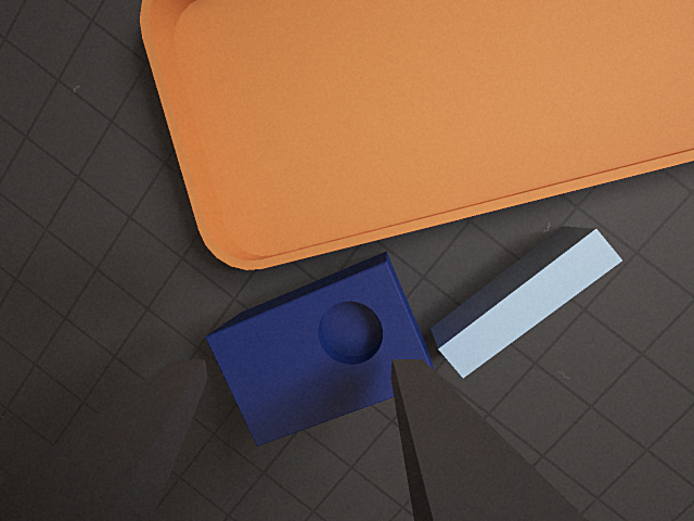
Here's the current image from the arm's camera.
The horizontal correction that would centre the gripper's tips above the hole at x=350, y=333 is 13 mm.
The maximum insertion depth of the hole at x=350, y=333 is 7 mm.
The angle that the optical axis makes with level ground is 81 degrees.
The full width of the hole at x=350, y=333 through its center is 21 mm.
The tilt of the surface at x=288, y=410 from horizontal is 0 degrees.
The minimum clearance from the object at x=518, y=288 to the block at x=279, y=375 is 4 mm.
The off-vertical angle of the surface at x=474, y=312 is 0 degrees.
